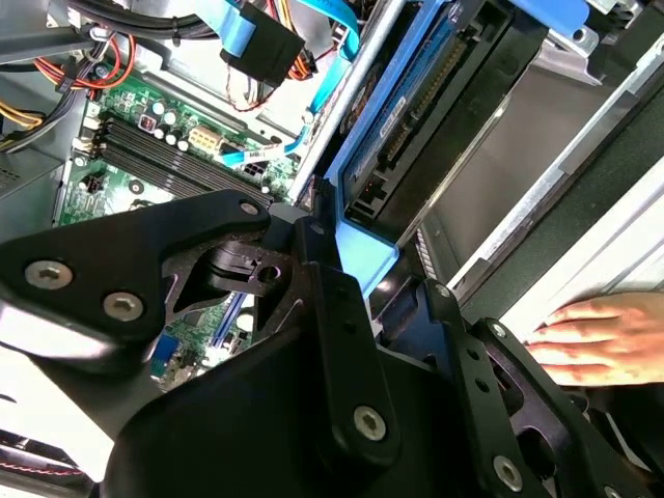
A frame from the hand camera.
Which is farther from the spot the photo was taken from, the spot at (87, 258) or the spot at (634, 353)?
(A) the spot at (634, 353)
(B) the spot at (87, 258)
(A)

Camera-to-spot at (137, 74) range?
(A) 11.3 inches
(B) 20.6 inches
(A)

From where the camera stands, is the spot at (627, 242) or the spot at (363, 181) closer?
(A) the spot at (363, 181)
(B) the spot at (627, 242)
(A)

Could you check which is nearer to the camera, the spot at (172, 123) or the spot at (405, 340)?
(A) the spot at (172, 123)
(B) the spot at (405, 340)
(B)

If you measured straight from the spot at (172, 123) to the spot at (634, 353) with a ruler, what would you get?
(A) 8.9 inches
(B) 4.8 inches
(C) 16.7 inches
(C)

